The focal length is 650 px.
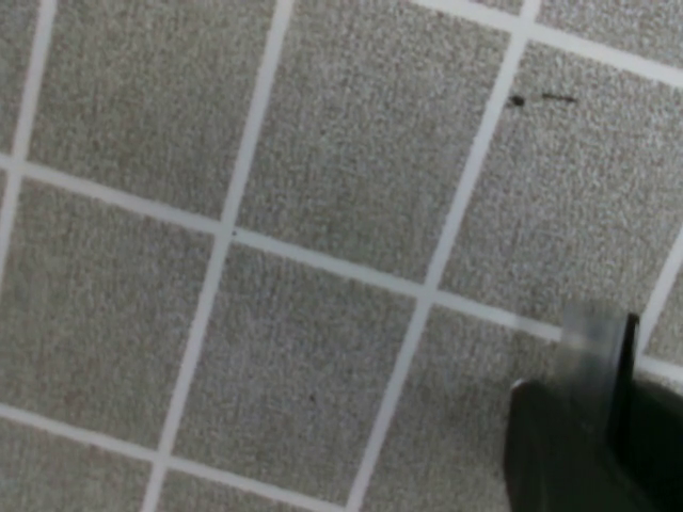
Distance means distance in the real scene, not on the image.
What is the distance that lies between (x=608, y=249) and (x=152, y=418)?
9.3 cm

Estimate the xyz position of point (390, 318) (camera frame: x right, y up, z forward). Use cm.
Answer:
(1.0, -0.9, 12.2)

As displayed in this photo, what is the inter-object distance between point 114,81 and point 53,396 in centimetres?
6.3

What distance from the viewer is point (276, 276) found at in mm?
122

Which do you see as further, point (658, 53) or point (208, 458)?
point (208, 458)

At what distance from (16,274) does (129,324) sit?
2.4cm

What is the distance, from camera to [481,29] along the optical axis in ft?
0.362

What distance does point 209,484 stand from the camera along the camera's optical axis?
0.436ft

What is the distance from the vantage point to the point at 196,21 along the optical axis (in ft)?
0.373

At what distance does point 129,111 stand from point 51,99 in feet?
0.047

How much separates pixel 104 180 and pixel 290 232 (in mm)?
36

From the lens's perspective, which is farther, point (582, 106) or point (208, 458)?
point (208, 458)

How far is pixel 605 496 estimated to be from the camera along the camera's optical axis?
0.234 feet

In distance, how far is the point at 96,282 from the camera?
12.5cm

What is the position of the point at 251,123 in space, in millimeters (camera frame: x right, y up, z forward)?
(-16, 27, 117)

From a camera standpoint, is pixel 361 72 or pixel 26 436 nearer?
pixel 361 72

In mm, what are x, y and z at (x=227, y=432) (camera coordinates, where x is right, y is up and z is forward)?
(-22, -32, 130)

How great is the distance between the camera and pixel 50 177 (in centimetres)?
12.2

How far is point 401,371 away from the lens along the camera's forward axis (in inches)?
4.90

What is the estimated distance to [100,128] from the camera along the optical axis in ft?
0.390
